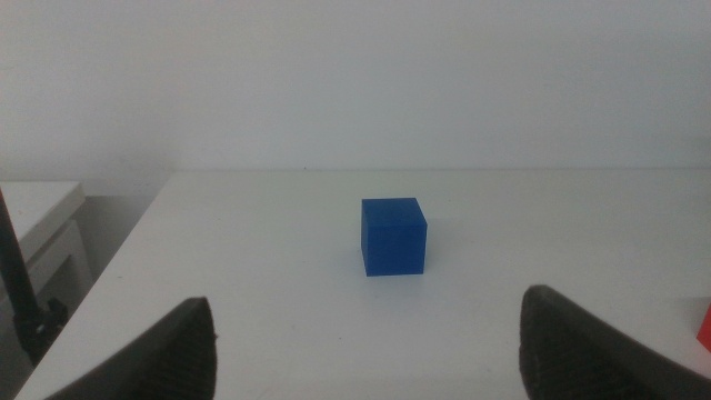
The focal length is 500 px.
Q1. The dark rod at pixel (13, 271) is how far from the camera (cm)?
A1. around 45.1 cm

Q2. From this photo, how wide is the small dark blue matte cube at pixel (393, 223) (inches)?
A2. around 2.1 in

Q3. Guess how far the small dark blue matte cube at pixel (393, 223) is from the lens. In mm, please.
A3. around 412 mm

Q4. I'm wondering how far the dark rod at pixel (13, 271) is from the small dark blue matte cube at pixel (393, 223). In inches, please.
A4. around 13.5 in

